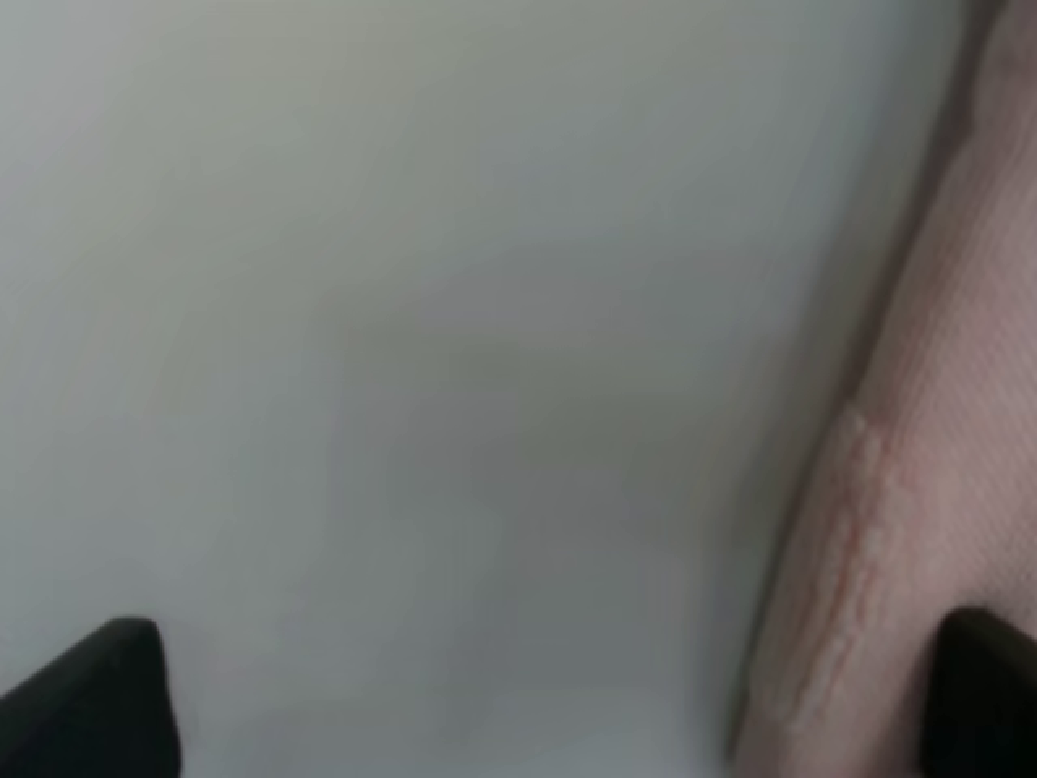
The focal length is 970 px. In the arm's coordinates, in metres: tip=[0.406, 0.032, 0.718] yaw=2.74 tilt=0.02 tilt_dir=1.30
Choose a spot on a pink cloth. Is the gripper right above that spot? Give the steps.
Pink cloth: pixel (916, 527)
Spot straight below the gripper: (553, 640)
Offset right in the image ~ 0.040 m
Offset up in the image ~ 0.019 m
Image right, in the arm's axes = (cos(yaw), sin(yaw)) = (cos(2.74), sin(2.74)) = (-0.920, 0.391)
Image up, in the arm's axes = (-sin(yaw), cos(yaw)) = (-0.391, -0.920)
Move = offset right * image right + offset up * image up = 0.040 * (-0.920, 0.391) + 0.019 * (-0.391, -0.920) = (-0.044, -0.002) m
New position = tip + move = (0.406, 0.032) + (-0.044, -0.002) = (0.362, 0.030) m
Length of the move = sqrt((-0.044)**2 + (-0.002)**2) = 0.044 m
Lined up (within 0.02 m)? 0.044 >= 0.02, so no
